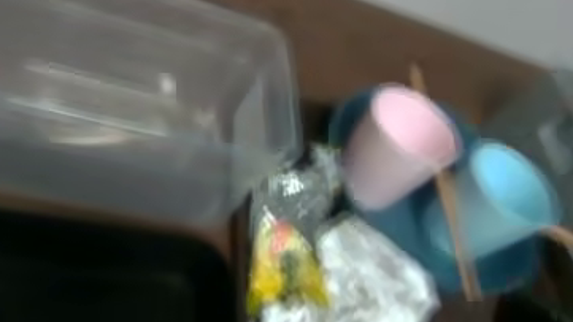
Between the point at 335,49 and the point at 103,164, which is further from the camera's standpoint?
the point at 335,49

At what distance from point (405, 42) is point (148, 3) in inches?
15.84

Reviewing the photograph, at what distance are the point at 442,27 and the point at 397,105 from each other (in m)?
0.369

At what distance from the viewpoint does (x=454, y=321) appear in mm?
417

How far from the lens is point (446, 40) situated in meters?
0.718

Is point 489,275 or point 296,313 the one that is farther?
point 489,275

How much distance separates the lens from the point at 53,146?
0.923 feet

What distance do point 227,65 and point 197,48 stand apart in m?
0.028

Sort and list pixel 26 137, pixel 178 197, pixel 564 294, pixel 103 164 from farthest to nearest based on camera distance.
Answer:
pixel 564 294, pixel 178 197, pixel 103 164, pixel 26 137

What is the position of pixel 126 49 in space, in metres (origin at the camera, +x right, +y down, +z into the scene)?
(-0.121, -0.084, 0.378)

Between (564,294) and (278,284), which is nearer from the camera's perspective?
(278,284)

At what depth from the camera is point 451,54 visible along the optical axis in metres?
0.698

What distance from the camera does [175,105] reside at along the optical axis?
421mm

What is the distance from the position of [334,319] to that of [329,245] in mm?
53

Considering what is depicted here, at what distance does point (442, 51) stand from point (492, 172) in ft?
0.965

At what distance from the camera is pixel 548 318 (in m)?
0.082

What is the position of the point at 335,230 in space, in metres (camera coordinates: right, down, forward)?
(0.036, 0.052, 0.393)

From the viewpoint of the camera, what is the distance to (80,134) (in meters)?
0.273

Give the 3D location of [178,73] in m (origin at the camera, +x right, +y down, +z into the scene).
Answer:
(-0.086, -0.069, 0.402)

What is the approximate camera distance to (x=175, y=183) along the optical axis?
32.0 centimetres

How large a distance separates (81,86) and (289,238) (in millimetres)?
196

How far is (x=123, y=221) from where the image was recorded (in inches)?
13.58

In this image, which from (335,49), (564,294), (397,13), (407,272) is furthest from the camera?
(397,13)
